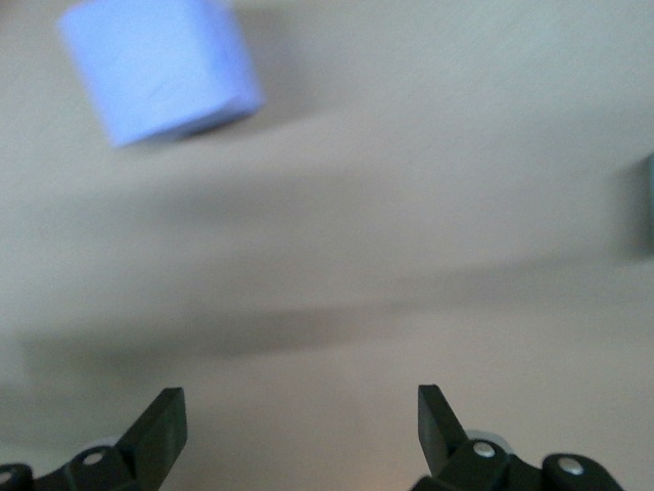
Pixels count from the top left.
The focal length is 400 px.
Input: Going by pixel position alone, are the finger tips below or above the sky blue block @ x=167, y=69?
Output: The finger tips appear below the sky blue block @ x=167, y=69 in the photo.
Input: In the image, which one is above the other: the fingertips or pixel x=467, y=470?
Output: The fingertips appear above pixel x=467, y=470 in the image.
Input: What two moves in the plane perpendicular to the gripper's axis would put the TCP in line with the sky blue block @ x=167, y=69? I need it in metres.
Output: It's 0.061 metres to the left and 0.137 metres up in the gripper's frame.
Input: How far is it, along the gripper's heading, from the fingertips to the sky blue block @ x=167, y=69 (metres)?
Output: 0.027 metres ahead.
